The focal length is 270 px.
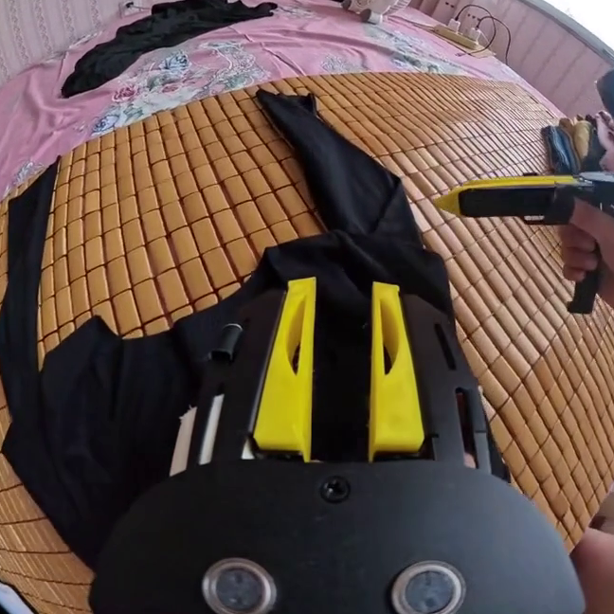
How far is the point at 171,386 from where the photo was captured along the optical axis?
0.708ft

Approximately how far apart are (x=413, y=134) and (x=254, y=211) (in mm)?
304

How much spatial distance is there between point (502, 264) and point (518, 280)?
1.33 inches

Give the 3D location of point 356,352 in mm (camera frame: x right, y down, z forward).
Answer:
(44, 42, 236)

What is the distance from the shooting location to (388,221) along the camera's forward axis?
0.926ft

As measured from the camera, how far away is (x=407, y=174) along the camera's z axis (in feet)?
1.079

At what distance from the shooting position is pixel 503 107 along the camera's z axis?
18.37 inches

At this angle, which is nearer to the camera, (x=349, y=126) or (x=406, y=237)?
(x=406, y=237)

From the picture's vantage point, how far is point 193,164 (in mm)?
304

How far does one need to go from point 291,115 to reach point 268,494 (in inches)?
16.69

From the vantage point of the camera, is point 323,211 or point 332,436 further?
point 323,211

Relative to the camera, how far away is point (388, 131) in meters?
0.356

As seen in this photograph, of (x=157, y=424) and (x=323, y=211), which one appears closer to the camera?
(x=157, y=424)

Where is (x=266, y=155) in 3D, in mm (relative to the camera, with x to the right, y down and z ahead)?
(-58, -195, 314)

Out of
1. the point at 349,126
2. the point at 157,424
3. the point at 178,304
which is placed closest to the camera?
the point at 157,424

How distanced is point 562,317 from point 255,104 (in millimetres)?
585

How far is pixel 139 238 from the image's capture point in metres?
0.265

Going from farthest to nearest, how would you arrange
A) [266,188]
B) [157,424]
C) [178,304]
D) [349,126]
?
[349,126]
[266,188]
[178,304]
[157,424]

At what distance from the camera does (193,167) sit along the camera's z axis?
30.2 cm

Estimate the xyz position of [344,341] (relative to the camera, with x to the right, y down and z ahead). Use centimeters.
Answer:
(3.3, 3.2, 23.9)

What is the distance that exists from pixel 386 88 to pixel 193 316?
1.777 feet

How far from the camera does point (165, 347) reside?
22.7 cm

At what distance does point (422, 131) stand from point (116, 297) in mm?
506
